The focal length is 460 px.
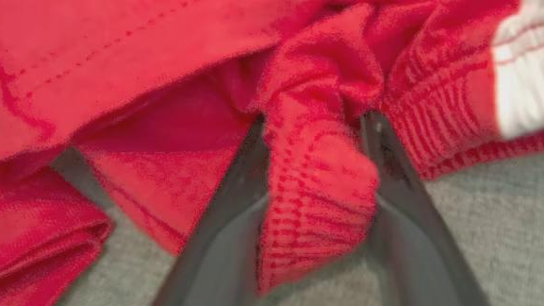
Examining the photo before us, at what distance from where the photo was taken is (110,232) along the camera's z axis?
0.342 ft

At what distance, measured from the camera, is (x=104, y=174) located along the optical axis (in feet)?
0.318

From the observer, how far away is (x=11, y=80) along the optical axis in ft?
0.289

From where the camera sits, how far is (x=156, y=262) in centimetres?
10.0

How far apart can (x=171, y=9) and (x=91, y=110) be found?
23 millimetres

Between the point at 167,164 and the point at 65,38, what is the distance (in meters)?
0.031

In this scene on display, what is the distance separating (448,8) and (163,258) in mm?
75

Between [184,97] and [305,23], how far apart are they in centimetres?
2.9

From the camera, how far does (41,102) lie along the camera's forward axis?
87 mm

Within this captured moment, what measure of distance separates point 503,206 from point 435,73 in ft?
0.104

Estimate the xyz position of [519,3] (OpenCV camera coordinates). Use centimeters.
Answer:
(4.5, -2.7, 7.7)

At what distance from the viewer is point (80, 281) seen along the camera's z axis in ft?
0.331

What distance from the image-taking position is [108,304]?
0.321ft

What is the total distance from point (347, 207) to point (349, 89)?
25mm

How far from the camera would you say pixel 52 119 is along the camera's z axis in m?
0.086

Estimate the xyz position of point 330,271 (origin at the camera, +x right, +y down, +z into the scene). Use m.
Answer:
(0.012, 0.023, 0.093)

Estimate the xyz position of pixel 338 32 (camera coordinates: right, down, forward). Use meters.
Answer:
(0.013, -0.023, 0.086)

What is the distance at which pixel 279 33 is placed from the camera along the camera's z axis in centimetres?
8.7

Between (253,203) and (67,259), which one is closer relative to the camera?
(253,203)
